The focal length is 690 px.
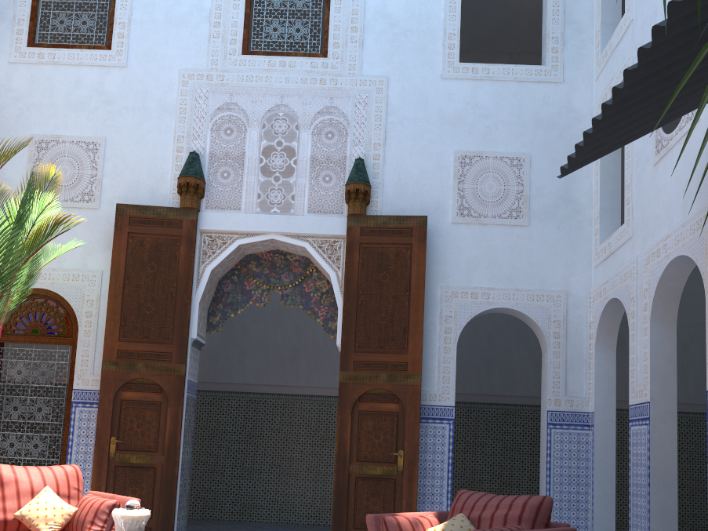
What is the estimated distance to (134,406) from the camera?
4702mm

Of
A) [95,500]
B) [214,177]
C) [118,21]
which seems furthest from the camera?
[118,21]

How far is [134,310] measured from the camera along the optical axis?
487 cm

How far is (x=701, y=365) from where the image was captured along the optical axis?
7.02m

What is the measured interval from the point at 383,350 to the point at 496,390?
8.79ft

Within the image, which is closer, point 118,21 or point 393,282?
point 393,282

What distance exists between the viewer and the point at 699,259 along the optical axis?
3.30 meters

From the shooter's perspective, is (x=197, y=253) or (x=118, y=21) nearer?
(x=197, y=253)

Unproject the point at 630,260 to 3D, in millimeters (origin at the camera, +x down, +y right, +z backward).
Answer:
(-26, 1683, -4211)

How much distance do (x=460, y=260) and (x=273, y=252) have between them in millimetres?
1430

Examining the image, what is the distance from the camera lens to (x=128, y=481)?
457cm

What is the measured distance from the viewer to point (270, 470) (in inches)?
270

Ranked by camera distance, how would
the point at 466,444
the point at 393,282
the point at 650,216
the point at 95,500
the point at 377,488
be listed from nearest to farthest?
the point at 95,500
the point at 650,216
the point at 377,488
the point at 393,282
the point at 466,444

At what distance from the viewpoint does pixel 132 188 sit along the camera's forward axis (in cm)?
523

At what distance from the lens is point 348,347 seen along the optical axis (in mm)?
4786

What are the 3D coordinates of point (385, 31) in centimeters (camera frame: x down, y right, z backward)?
(-173, 24, -551)

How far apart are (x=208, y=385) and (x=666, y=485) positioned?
4779mm

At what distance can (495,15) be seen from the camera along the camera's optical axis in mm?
7377

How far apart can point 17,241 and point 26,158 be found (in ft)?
5.92

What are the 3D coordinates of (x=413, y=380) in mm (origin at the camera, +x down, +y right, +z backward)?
(789, 410, -4662)

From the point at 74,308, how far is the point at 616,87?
13.0 feet

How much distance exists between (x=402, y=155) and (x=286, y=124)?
0.89m

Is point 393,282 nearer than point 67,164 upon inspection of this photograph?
Yes
